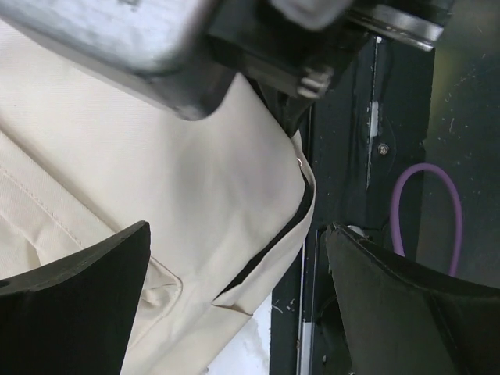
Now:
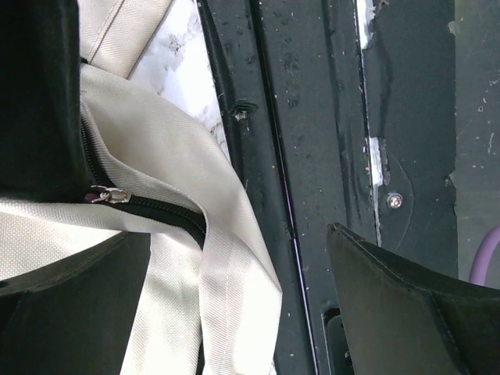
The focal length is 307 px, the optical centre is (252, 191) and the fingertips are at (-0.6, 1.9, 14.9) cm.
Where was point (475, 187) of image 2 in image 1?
[438, 153]
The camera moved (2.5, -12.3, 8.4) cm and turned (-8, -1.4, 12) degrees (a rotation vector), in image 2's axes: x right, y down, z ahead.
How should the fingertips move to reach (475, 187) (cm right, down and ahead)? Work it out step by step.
Match in image 1: (438, 153)
Lens distortion: small
Corrected for the turn = (438, 153) rotated by (8, 1.4, -12) degrees = (438, 67)
Shift in y = 67 - 187 = -120 px
Pixels from centre = 67 - 191 = -124 px
Depth = (focal length * move down - pixels from centre * move ahead) / shift = (307 * (-12.3) - (-124) * 8.4) / (-120) = (-3776.1 - (-1041.6)) / (-120) = -2734.5 / (-120) = 22.8 cm
Right of the camera ≈ 16.8 cm
Down from the camera ≈ -0.3 cm
From the fingertips = (right, down, depth) - fingertips = (16.8, -0.3, 22.8) - (-0.6, 1.9, 14.9) = (17.4, -2.2, 7.9) cm
Would the fingertips close on that exact spot? no
